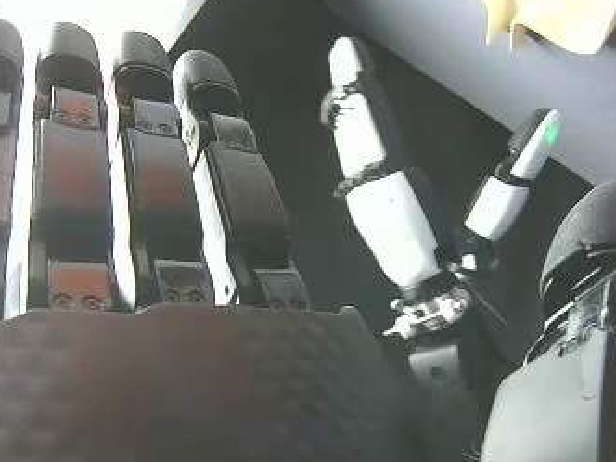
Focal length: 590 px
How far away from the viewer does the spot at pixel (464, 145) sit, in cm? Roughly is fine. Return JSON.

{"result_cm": 80}

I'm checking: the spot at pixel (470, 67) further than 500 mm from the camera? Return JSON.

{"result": true}

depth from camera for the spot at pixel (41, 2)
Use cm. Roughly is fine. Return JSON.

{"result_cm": 52}

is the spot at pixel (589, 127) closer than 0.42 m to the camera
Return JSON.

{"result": false}

